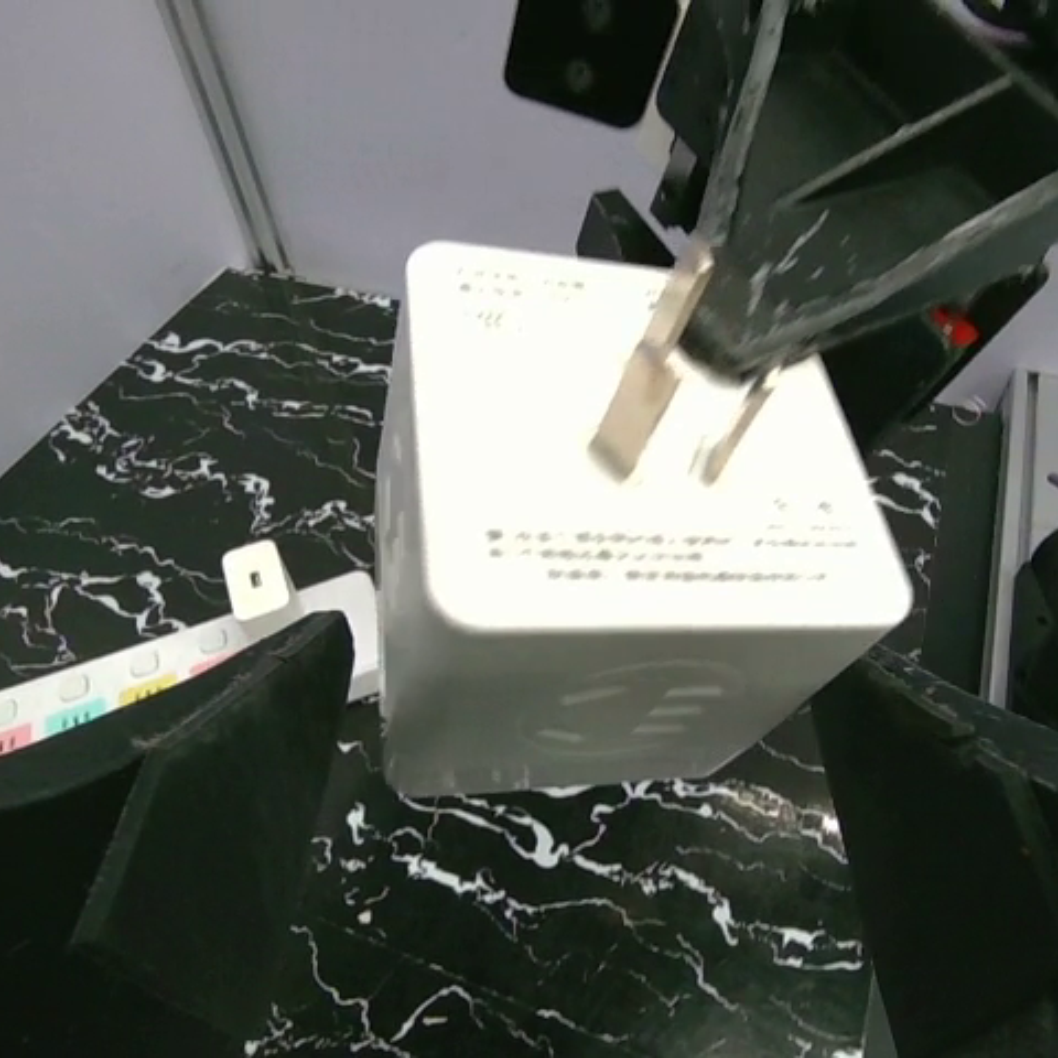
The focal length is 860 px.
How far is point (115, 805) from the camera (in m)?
0.076
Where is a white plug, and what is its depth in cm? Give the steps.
Position in the image: (265, 605)
Edge pixels: (230, 599), (290, 579)
Span in pixels = sqrt((290 - 230)^2 + (599 - 579)^2) = 63 px
Physical span: about 3.5 cm
Depth = focal length * physical span / span in pixels = 860 * 3.5 / 63 = 47.8 cm
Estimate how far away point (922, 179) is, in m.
0.143
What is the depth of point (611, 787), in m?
0.496
